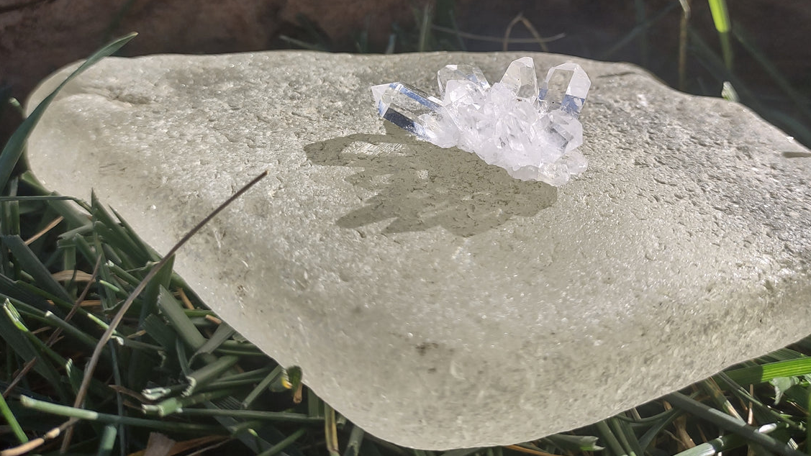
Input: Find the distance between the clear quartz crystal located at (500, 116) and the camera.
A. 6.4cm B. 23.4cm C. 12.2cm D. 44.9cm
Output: B. 23.4cm
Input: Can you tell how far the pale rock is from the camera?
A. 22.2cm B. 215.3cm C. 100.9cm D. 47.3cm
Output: A. 22.2cm
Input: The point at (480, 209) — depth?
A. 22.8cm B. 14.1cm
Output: A. 22.8cm
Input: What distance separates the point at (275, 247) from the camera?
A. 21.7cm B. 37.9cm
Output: A. 21.7cm
